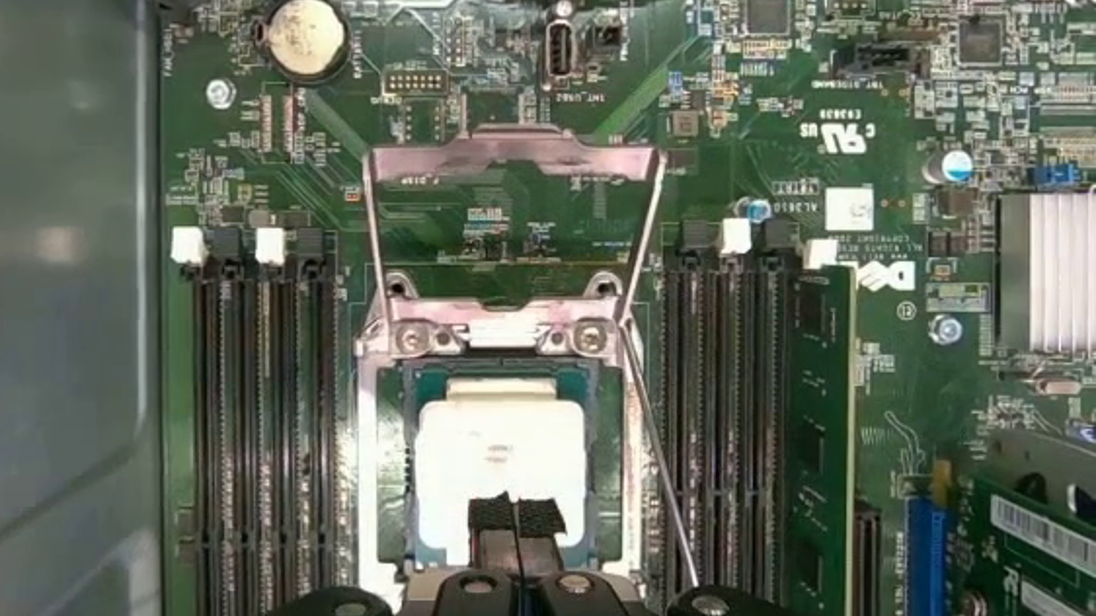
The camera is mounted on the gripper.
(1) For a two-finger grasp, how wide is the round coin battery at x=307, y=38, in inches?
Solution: 0.8 in
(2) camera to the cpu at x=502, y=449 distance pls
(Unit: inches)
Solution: 7.9 in
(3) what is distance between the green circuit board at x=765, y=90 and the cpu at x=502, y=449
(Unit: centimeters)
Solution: 11.9 cm
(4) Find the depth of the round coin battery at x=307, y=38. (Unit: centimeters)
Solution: 20.0 cm
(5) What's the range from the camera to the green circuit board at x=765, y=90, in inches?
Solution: 8.2 in
